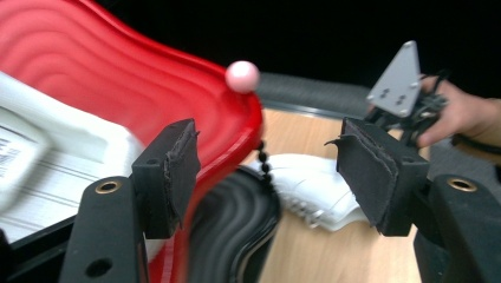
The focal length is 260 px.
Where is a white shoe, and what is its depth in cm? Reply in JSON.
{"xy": [316, 195], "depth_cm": 43.0}
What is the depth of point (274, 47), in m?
1.09
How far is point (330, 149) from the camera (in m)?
0.57
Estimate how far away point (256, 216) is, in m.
0.41
